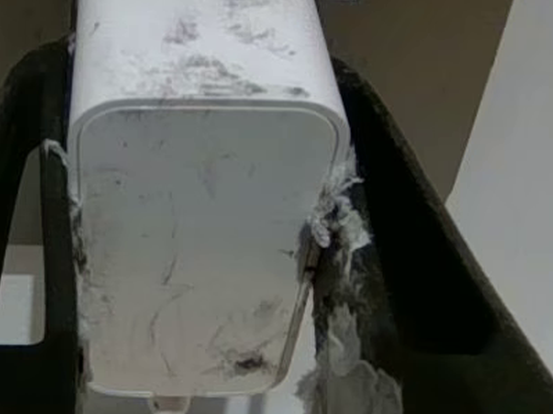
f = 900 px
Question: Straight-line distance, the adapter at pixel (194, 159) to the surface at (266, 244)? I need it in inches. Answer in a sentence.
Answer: The direct distance between the adapter at pixel (194, 159) and the surface at (266, 244) works out to 0.6 in.

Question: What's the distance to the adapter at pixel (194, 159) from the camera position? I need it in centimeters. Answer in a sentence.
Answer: Seen from the camera, the adapter at pixel (194, 159) lies at a depth of 9.8 cm.

